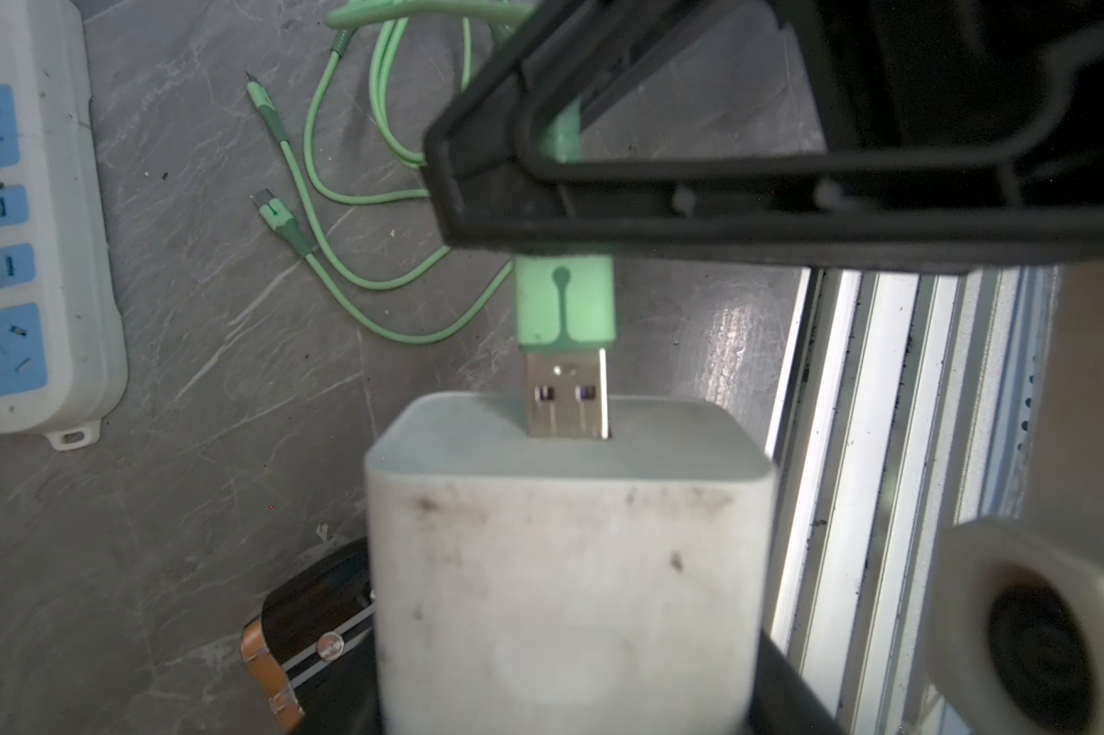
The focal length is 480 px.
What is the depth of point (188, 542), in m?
0.222
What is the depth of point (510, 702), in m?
0.062
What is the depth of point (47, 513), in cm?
22.1
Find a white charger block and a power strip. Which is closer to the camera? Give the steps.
White charger block: pixel (569, 563), depth ~ 5.8 cm
Power strip: pixel (34, 344), depth ~ 19.8 cm
Comparison: 5.8 < 19.8
Answer: white charger block
